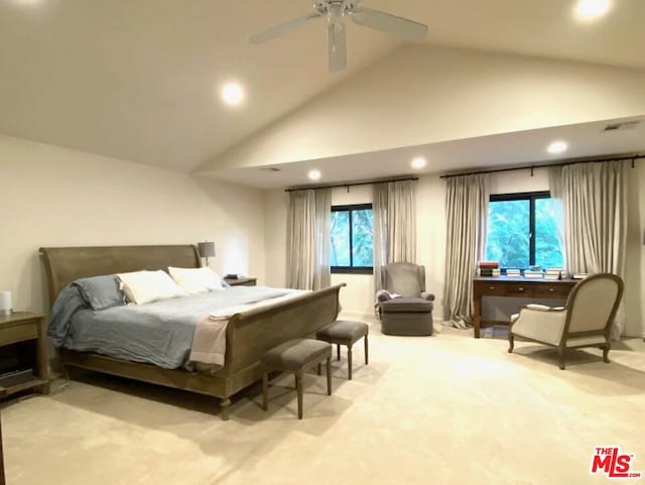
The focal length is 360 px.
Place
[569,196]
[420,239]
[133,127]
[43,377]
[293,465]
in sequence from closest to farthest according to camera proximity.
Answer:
[293,465]
[43,377]
[133,127]
[569,196]
[420,239]

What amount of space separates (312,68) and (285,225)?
11.2 feet

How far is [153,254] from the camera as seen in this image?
4.67 meters

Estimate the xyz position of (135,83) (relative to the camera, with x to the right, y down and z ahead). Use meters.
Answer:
(-1.76, -1.50, 3.42)

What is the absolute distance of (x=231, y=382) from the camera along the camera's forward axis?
2.69 meters

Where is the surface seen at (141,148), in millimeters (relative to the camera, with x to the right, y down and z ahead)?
(-2203, -1141, 4418)

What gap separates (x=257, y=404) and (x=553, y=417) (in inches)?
88.0

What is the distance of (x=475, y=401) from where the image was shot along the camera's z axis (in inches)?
115

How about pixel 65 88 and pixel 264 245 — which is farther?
pixel 264 245

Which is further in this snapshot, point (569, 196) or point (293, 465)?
point (569, 196)

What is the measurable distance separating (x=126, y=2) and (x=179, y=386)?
115 inches

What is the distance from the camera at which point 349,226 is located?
21.3 ft

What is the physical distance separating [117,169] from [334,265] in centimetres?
372

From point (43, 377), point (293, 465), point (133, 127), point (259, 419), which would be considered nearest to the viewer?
point (293, 465)

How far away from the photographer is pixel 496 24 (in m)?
3.17

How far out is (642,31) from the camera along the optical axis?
2.69 metres

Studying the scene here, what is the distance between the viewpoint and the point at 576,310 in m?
3.57

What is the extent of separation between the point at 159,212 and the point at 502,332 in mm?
5028

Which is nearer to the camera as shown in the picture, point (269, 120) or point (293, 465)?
point (293, 465)

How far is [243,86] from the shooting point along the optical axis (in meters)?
3.97

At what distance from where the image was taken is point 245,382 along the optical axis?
2828mm

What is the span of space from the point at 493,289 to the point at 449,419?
8.16ft

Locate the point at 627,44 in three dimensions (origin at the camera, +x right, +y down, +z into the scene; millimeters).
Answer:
(2418, -1567, 2877)
